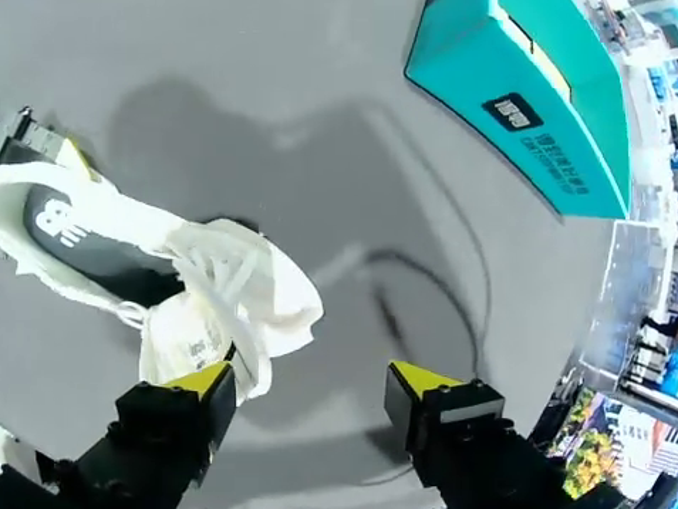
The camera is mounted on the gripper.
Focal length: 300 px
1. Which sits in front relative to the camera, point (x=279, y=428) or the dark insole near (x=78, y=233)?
The dark insole near (x=78, y=233)
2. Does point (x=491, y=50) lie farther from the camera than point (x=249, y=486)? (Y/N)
N
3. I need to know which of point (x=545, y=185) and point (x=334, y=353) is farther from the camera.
Point (x=545, y=185)
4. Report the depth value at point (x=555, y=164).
0.301 meters
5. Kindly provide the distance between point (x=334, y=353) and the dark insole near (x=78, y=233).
0.265 meters
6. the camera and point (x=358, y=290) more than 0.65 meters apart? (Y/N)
N
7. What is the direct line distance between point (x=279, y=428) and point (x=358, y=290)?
0.179 meters
